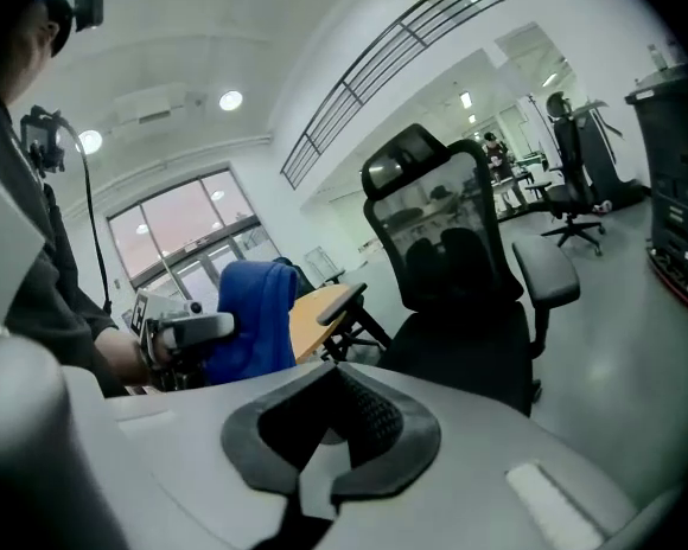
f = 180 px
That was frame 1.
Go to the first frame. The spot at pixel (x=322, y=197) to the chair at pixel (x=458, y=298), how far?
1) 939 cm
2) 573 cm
2) 573 cm

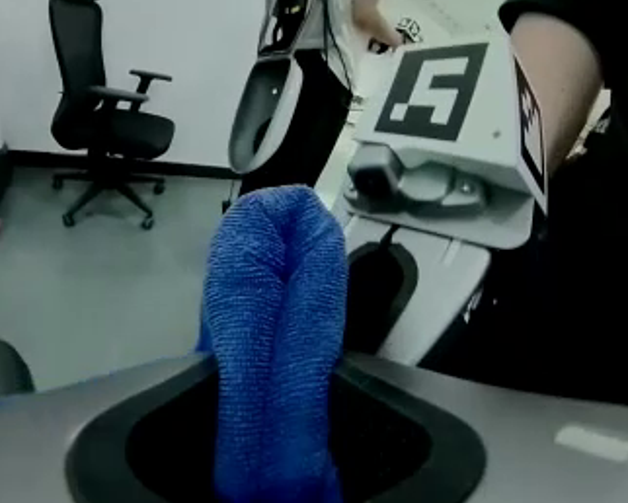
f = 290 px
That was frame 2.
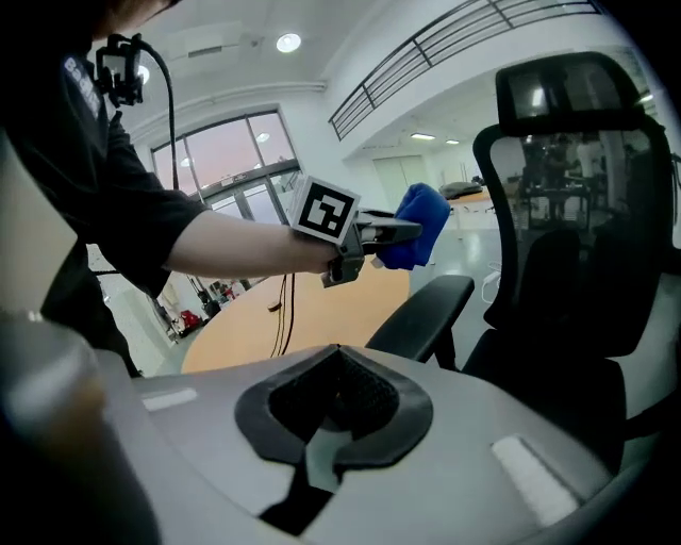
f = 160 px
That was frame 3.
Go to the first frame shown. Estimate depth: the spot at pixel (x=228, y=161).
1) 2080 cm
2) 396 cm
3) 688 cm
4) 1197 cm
2) 396 cm

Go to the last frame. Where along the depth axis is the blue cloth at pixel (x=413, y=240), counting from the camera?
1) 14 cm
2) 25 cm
2) 25 cm

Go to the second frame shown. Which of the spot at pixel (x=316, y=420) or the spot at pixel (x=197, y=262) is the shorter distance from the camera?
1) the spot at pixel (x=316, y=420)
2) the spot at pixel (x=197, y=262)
1) the spot at pixel (x=316, y=420)

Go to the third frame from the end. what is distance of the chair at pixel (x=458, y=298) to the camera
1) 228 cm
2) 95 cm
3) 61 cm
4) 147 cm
3) 61 cm

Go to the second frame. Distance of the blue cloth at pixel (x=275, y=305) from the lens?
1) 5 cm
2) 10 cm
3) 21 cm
2) 10 cm

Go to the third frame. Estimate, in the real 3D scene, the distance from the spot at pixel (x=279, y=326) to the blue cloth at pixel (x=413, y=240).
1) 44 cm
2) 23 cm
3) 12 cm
1) 44 cm

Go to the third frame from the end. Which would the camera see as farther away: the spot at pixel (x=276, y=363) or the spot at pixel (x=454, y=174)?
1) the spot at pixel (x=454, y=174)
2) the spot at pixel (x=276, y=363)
1) the spot at pixel (x=454, y=174)

